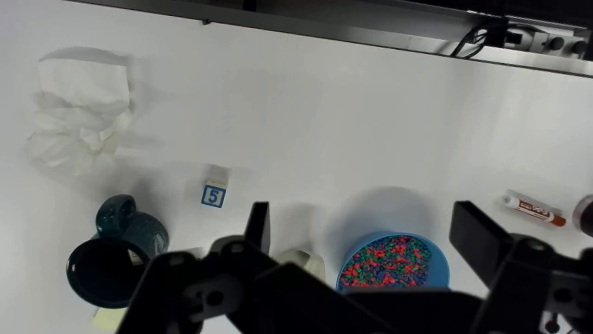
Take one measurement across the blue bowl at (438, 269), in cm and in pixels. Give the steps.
Real size ~ 15.6 cm
Edge pixels: (343, 261), (446, 259)
Size in the image = sqrt((446 - 343)**2 + (261 - 259)**2) = 103 px
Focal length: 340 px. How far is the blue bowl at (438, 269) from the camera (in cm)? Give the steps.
Distance = focal length * real size / size in the image = 340 * 15.6 / 103 = 51.5 cm
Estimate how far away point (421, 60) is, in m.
0.480
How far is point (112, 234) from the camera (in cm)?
42.0
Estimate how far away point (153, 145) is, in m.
0.476
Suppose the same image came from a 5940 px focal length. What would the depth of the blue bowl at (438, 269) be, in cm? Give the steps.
Distance = focal length * real size / size in the image = 5940 * 15.6 / 103 = 899.7 cm
